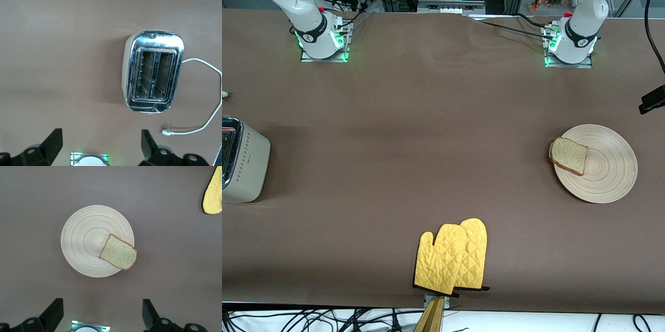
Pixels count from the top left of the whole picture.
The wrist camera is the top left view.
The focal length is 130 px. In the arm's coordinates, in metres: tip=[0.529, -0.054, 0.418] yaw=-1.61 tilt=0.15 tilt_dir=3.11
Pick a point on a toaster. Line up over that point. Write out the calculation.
Toaster: at (152, 71)
Spot straight below the gripper: (108, 71)
Offset right in the picture ~ 0.132 m
Offset up in the picture ~ 0.032 m
Picture right, in the arm's axes = (cos(yaw), sin(yaw)) = (cos(-1.61), sin(-1.61)) = (-0.039, -0.999)
Picture up, in the arm's axes = (-sin(yaw), cos(yaw)) = (0.999, -0.039)
Move = offset right * picture right + offset up * picture up = 0.132 * (-0.039, -0.999) + 0.032 * (0.999, -0.039) = (0.027, -0.133) m
New position = tip + move = (0.529, -0.054) + (0.027, -0.133) = (0.556, -0.187) m
Length of the move = sqrt(0.027**2 + (-0.133)**2) = 0.136 m
Already lined up (within 0.02 m)? 0.136 >= 0.02, so no
